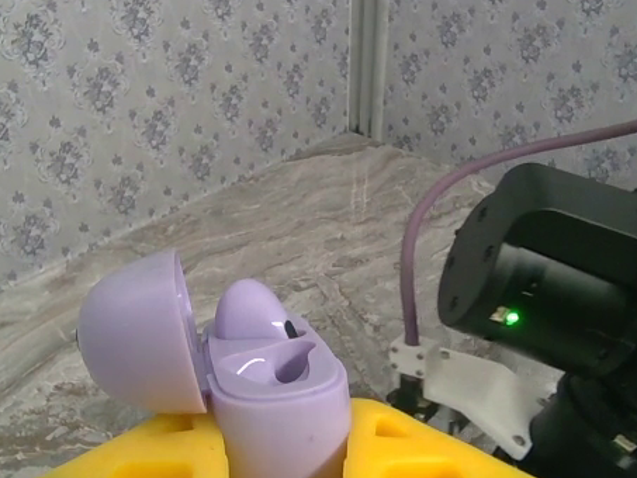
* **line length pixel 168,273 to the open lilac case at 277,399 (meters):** 0.023
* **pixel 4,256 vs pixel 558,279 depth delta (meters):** 0.359
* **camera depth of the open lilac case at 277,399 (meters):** 0.073
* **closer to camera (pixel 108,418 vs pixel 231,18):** pixel 108,418
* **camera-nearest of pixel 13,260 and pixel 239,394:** pixel 239,394
